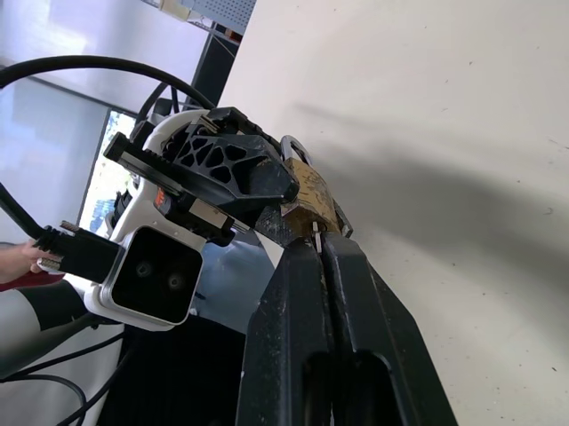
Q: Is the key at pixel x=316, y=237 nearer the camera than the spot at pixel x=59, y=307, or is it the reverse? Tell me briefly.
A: It's the key at pixel x=316, y=237.
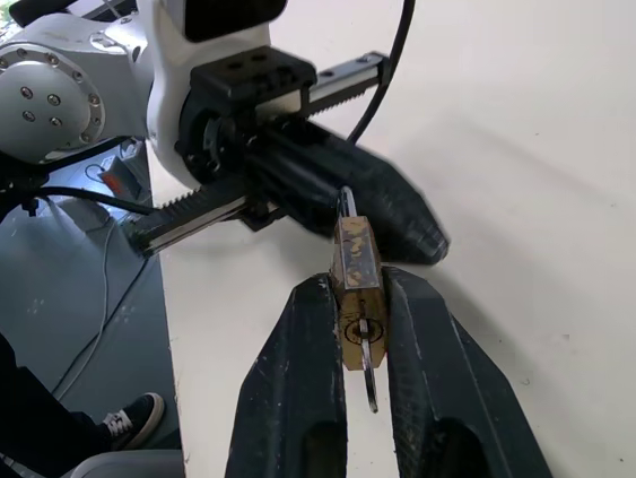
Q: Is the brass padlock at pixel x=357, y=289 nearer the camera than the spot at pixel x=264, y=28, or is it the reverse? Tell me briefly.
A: It's the brass padlock at pixel x=357, y=289.
